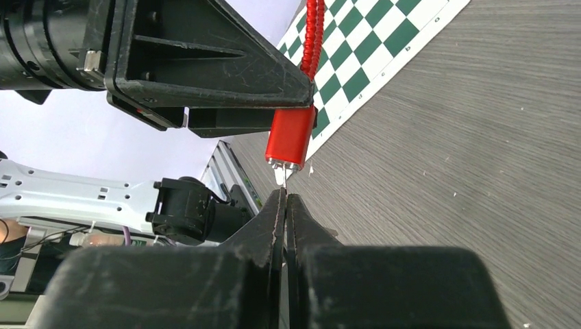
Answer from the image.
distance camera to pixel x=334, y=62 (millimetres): 439
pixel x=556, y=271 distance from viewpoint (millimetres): 176
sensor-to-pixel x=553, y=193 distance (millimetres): 188
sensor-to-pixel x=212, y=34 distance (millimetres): 137
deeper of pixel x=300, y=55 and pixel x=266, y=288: pixel x=300, y=55
